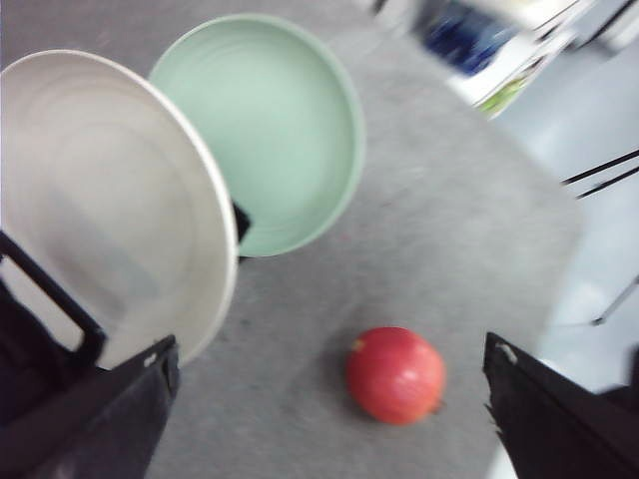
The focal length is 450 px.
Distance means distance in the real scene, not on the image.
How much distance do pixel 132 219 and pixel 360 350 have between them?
21.0 centimetres

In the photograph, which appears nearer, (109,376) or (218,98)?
(109,376)

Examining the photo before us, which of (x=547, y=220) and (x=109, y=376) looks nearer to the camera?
(x=109, y=376)

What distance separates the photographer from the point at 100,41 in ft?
1.70

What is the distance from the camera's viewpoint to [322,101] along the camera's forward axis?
0.39 meters

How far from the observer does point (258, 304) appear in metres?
0.42

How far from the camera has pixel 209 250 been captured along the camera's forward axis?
28.5 cm

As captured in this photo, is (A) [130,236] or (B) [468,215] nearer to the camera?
(A) [130,236]

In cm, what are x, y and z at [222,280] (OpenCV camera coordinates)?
(-6.6, 2.5, 27.3)

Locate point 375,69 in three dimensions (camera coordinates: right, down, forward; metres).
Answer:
(0.072, -0.279, 0.749)

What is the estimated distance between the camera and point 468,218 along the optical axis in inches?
25.07

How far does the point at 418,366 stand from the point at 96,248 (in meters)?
0.26

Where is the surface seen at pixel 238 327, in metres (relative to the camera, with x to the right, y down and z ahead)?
(-0.084, 0.079, 0.403)

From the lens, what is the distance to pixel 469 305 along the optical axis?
0.55 metres

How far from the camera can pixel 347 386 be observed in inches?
16.38

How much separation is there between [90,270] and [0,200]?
8.0cm

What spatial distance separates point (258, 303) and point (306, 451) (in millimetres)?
134

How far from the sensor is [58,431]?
78 mm

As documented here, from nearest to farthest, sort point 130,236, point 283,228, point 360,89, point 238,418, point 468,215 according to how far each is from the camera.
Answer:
point 130,236 < point 238,418 < point 283,228 < point 468,215 < point 360,89

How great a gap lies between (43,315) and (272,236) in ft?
0.60

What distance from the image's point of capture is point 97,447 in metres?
0.09

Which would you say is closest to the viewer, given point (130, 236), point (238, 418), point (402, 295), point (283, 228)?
point (130, 236)

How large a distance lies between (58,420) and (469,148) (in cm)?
73.4
